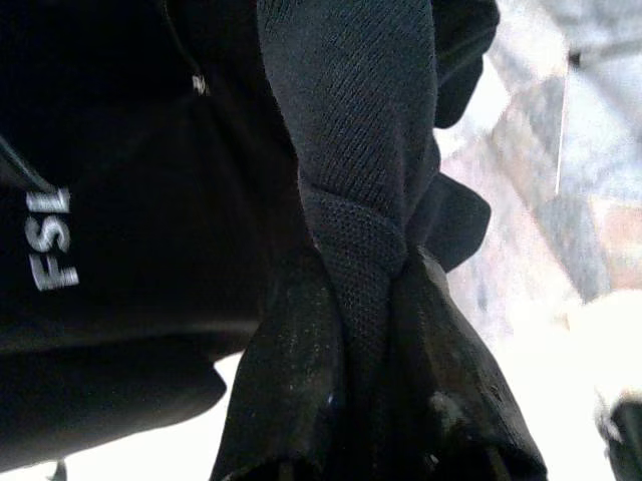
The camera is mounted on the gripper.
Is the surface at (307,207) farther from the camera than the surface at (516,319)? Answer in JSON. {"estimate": false}
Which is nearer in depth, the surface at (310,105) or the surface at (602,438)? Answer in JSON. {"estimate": "surface at (310,105)"}
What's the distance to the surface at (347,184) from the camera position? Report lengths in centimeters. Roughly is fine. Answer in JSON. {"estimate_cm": 7}
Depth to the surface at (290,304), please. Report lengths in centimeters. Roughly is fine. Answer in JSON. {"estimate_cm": 6}
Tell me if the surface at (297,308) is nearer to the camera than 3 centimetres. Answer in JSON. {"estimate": false}
